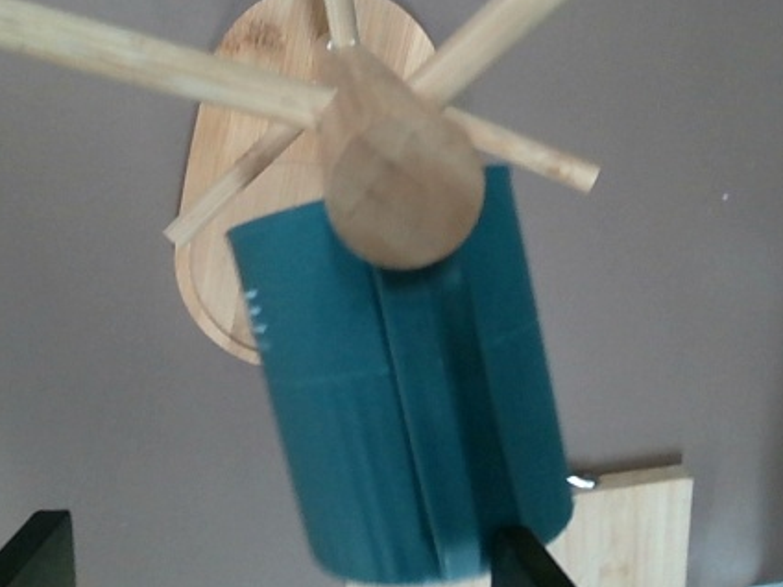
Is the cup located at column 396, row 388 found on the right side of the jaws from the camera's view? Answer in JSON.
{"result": true}

